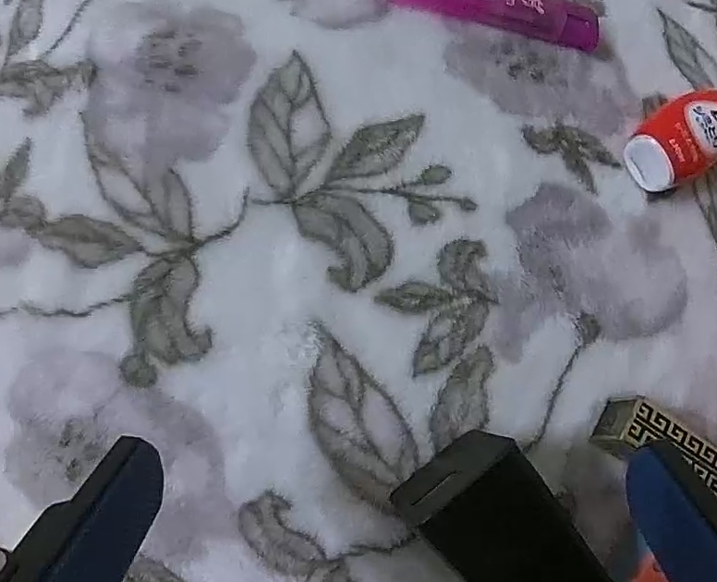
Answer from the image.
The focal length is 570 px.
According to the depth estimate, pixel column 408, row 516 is 12.6 cm from the camera.
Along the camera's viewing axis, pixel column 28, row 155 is 17.1 cm out.
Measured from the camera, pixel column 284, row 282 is 16.7 cm away.
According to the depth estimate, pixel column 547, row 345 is 16.7 cm from the camera.
